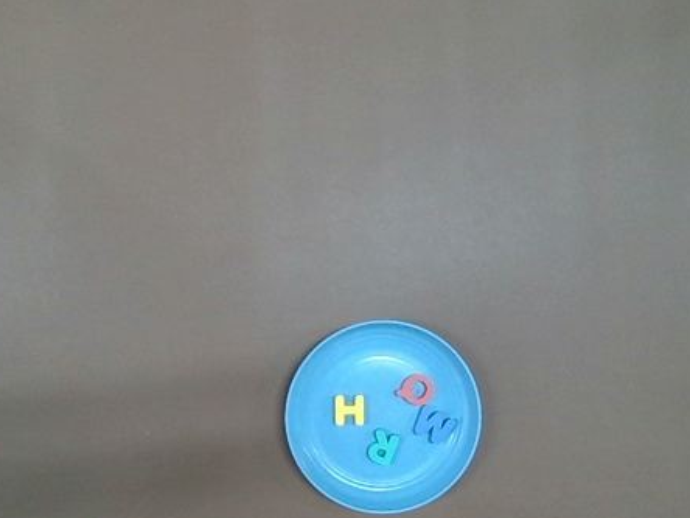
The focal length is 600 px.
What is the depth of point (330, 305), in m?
0.625
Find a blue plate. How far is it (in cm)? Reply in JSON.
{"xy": [383, 414], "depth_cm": 62.3}
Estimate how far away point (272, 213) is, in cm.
62.2
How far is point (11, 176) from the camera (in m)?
0.625
